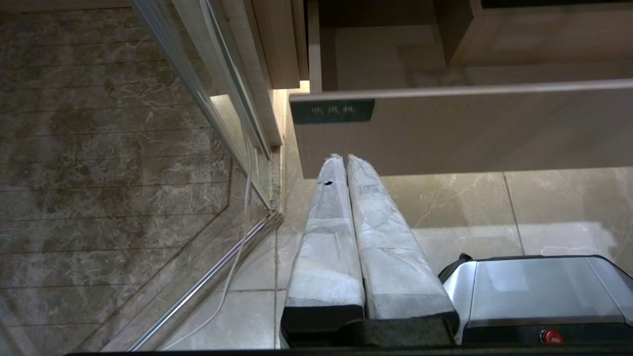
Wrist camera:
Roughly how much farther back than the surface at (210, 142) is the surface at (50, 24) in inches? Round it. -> Around 6 in
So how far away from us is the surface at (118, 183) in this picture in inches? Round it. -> Around 31 in
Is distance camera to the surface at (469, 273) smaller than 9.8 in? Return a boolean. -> False
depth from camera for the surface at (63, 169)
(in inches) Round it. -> Around 32 in
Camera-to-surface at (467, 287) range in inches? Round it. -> Around 19 in
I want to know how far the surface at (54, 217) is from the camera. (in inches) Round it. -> Around 30 in
